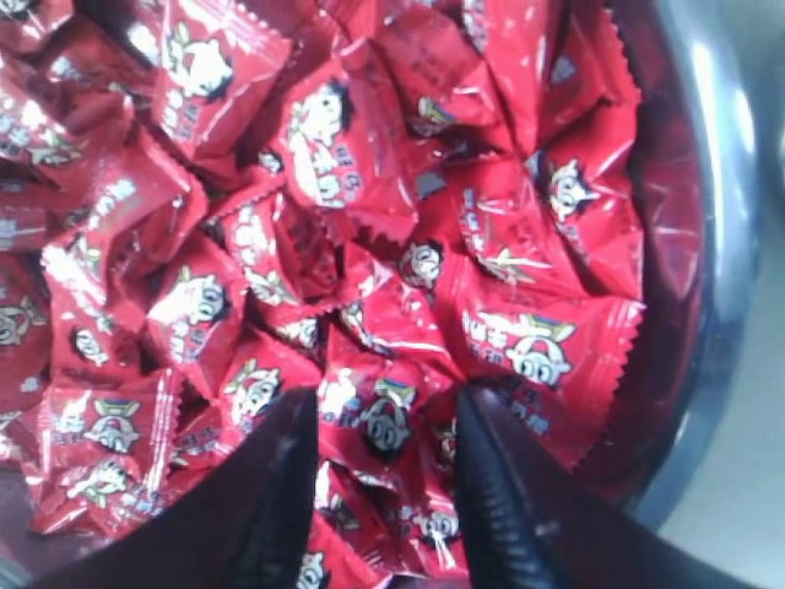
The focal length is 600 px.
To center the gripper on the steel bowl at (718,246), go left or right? Right, no doubt.
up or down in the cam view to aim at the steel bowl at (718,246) The gripper should go up.
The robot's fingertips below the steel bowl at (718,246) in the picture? Yes.
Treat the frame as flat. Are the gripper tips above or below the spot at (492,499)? In the frame, the gripper tips are above the spot at (492,499).
